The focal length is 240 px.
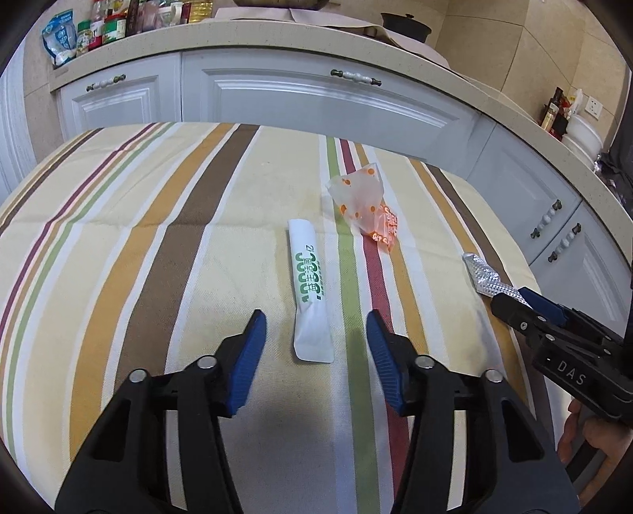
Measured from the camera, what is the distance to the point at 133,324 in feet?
0.35

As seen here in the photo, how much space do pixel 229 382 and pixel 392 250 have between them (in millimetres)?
155

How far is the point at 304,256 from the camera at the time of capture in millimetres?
149

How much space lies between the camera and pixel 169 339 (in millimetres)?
108

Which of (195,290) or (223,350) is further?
(195,290)

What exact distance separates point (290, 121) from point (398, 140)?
0.962 ft

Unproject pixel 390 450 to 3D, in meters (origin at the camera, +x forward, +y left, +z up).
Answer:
(0.091, -0.038, -0.101)

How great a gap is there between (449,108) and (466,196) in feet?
1.33

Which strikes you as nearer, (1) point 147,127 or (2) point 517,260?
(2) point 517,260

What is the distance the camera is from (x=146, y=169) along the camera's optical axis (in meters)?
0.20

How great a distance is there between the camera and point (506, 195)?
49.1 cm

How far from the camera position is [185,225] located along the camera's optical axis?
0.16 metres

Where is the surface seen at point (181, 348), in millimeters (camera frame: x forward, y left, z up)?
(107, 71, -49)

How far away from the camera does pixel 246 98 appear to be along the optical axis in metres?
0.45

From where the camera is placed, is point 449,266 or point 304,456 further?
point 449,266

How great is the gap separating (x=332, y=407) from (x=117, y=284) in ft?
0.49

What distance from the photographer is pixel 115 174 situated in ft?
0.62

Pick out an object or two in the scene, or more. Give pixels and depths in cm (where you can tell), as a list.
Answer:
- foil (484, 275): 17.2 cm
- striped tablecloth (138, 245): 14.1 cm
- orange-and-clear plastic wrapper (366, 204)
